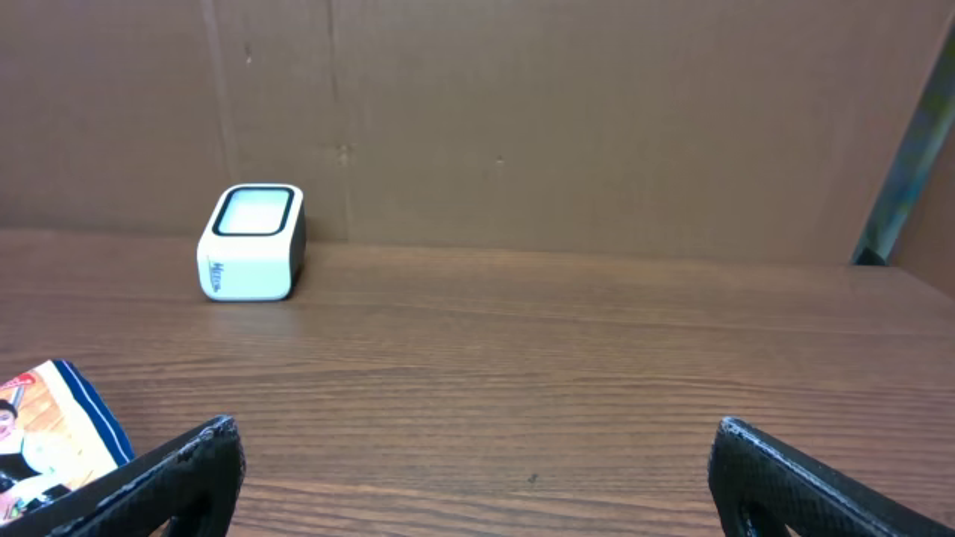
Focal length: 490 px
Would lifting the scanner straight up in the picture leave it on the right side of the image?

No

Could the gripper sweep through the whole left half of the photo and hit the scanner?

Yes

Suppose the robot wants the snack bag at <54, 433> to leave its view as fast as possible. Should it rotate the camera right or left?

Right

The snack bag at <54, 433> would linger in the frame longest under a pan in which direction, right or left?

Left

